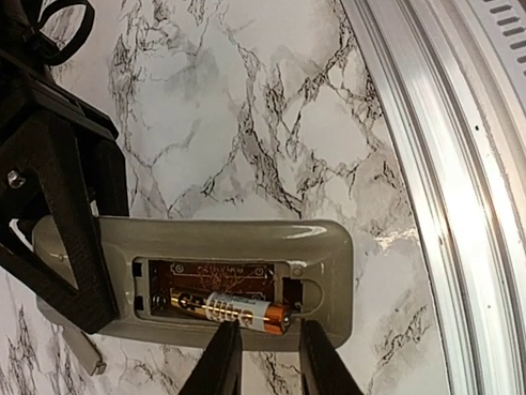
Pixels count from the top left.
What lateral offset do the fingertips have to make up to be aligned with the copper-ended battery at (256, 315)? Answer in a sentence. That's 0.004m to the left.
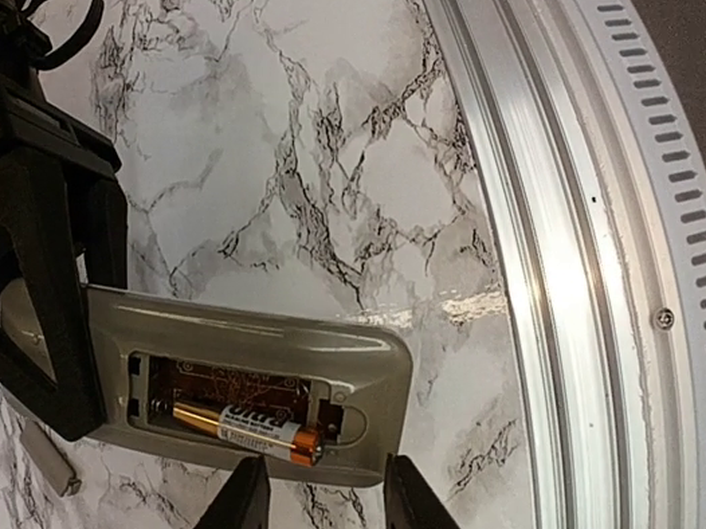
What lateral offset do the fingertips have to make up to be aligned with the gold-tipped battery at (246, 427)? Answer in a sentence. That's 0.021m to the left.
